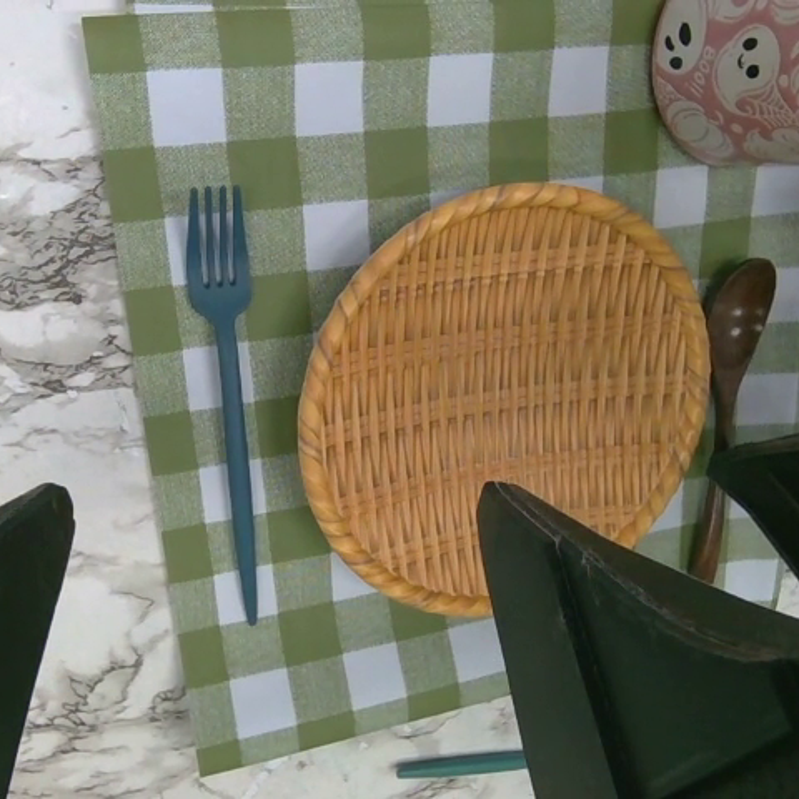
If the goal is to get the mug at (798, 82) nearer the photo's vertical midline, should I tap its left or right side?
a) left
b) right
b
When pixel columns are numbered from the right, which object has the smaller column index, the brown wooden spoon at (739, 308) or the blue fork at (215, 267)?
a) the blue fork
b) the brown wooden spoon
b
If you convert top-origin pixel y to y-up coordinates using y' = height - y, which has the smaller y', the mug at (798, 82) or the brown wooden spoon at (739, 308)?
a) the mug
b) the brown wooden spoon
b
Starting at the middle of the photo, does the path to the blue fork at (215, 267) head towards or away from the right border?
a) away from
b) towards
a
